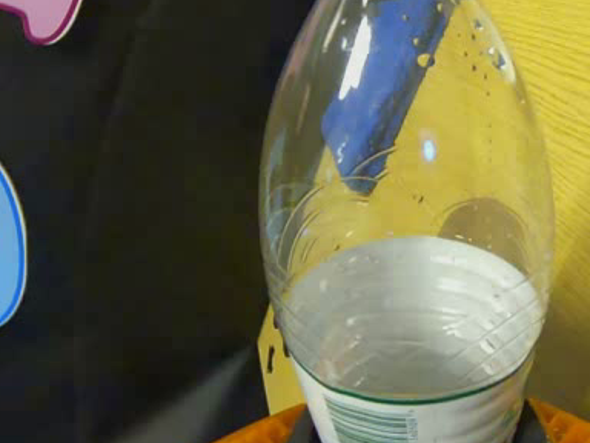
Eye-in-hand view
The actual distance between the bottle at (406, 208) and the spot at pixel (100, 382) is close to 734 millimeters.
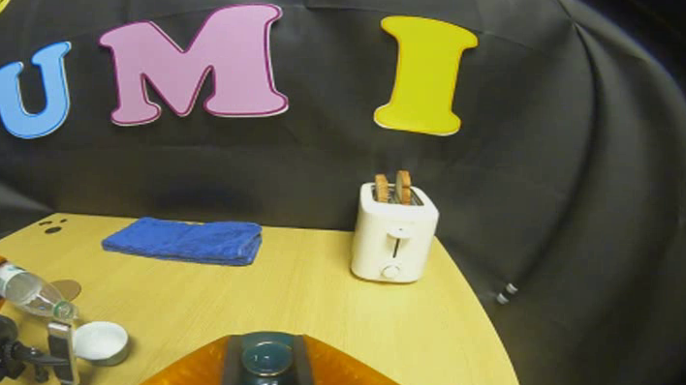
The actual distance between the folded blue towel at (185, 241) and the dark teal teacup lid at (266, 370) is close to 550 millimeters.
